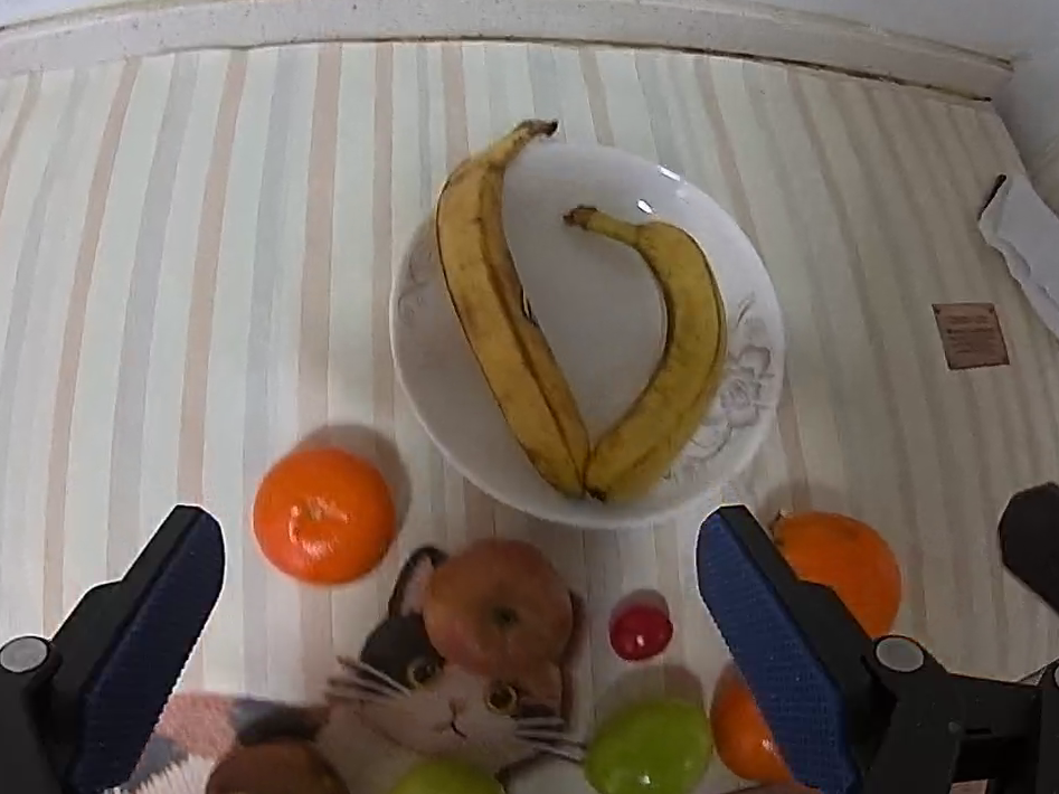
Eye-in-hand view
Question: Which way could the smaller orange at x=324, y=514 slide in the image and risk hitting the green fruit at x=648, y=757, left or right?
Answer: right

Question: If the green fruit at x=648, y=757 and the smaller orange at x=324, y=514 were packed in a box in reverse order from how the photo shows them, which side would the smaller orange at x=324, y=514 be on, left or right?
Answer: right

